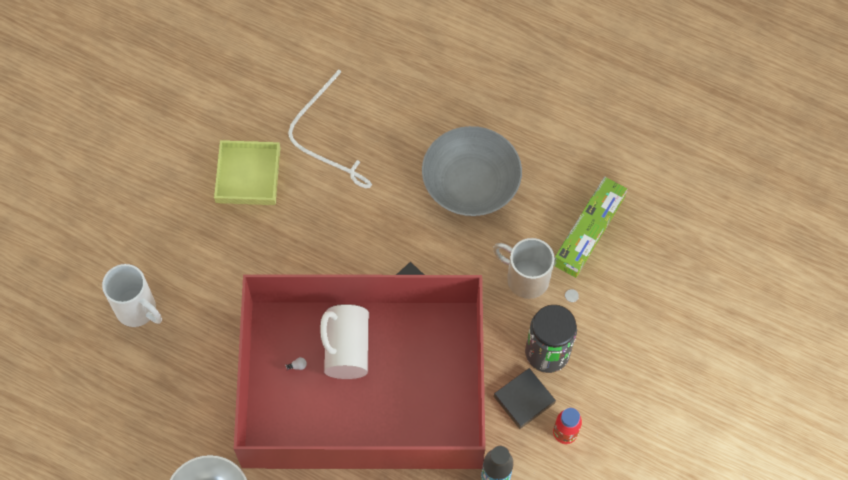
What is the distance between the camera and the box at pixel [590, 227]? Round it. Spell it out.
=> two hundred fifty-three centimetres
Could you estimate how far the mug at pixel [527, 266] is from the camera? Round it. Spell it out.
=> two hundred fifty-three centimetres
Distance from camera: which is greater, the bottle at pixel [497, 464] or the point at [659, 96]?
=> the point at [659, 96]
I'd like the distance from the camera to the point at [262, 367]. Round it. Spell it out.
=> two hundred forty-five centimetres
In this picture, how far from the camera is the point at [830, 476]? Round it. Spell it out.
=> two hundred thirty-nine centimetres
What's the depth of the point at [672, 183] in this frame? Round it. Spell it out.
=> two hundred sixty-one centimetres
